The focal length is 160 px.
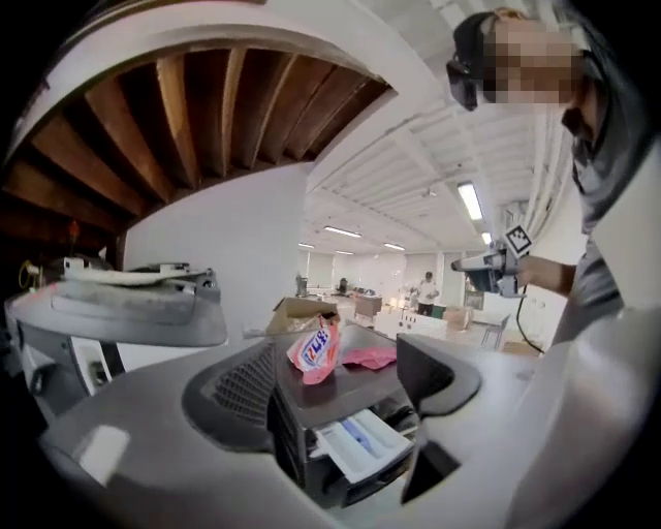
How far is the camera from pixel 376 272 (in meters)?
5.577

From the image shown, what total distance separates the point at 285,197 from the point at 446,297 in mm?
5760

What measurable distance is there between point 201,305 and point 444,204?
3345 millimetres

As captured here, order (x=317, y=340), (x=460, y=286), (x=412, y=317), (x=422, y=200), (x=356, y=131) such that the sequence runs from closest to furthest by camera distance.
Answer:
(x=317, y=340) < (x=356, y=131) < (x=422, y=200) < (x=412, y=317) < (x=460, y=286)

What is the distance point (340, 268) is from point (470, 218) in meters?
4.666

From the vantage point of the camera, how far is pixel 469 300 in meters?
4.097

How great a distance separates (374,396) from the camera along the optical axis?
1.094 feet

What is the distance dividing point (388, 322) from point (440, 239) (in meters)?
3.377

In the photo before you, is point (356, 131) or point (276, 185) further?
point (276, 185)

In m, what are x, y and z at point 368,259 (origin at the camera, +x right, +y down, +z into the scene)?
(1.348, -0.096, 5.825)

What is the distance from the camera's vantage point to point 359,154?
1.361 m

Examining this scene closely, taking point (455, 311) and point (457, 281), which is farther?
point (457, 281)

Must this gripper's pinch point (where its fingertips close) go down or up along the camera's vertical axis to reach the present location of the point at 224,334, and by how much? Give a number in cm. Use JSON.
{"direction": "down", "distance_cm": 14.6}

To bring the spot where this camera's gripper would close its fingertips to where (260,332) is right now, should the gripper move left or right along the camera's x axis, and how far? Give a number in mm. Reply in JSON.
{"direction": "left", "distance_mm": 555}

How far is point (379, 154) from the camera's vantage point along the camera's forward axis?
62.72 inches

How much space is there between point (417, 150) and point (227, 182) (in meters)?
1.869

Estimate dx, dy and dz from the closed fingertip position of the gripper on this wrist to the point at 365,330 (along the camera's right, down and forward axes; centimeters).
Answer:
(18.2, 34.7, 75.2)

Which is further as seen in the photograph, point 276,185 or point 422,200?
point 422,200

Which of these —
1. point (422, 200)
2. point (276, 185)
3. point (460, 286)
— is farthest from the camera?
point (460, 286)

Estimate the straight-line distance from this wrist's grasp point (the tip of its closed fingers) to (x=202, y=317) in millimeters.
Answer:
381

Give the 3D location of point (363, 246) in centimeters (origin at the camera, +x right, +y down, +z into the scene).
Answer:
(104.4, -55.3, 529.0)

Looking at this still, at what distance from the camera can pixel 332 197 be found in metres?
2.632

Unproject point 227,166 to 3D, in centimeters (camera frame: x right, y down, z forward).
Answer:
(-92.5, -84.2, 108.5)

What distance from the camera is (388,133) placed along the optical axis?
103.7 centimetres

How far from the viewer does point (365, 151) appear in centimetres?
130.4

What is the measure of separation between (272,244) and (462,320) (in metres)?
4.999

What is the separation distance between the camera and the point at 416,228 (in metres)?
3.914
